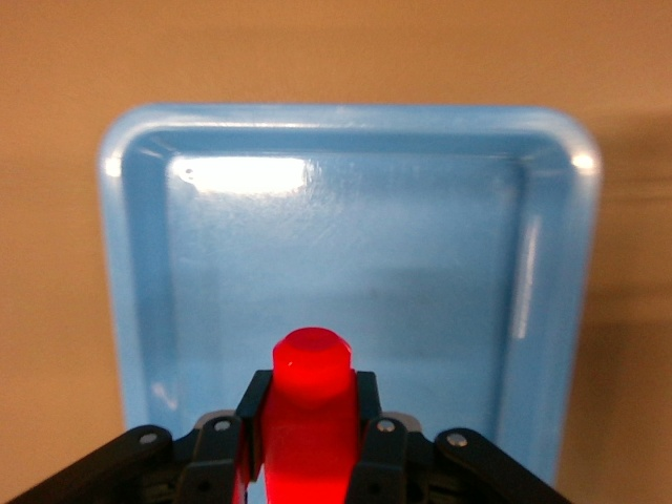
(1) At what distance from the camera does point 581,461 appear? Give it in inches. Number only.
Solution: 10.7
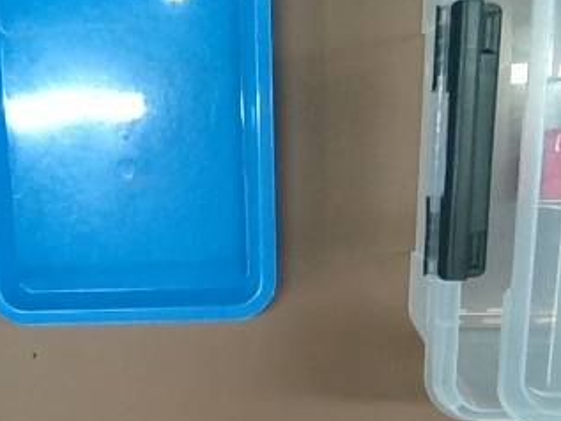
(2) At what distance from the camera does point 186,20 appear? Give it in inches. Number only.
Solution: 24.0
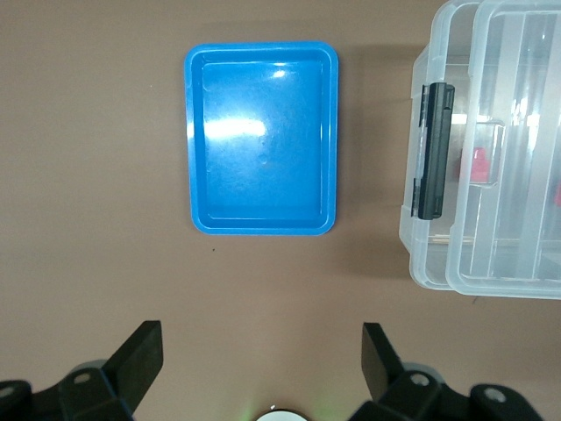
(3) At what distance from the camera does point 295,32 appear? Give it in inches. Number only.
Solution: 23.0
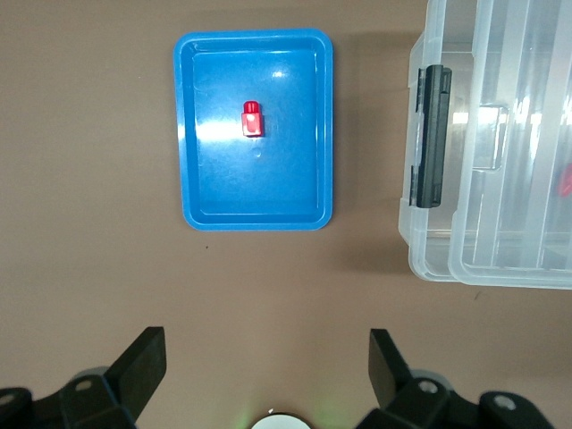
(4) At what distance from the camera does point 200,34 appear? Give it in inches. Number only.
Solution: 22.2
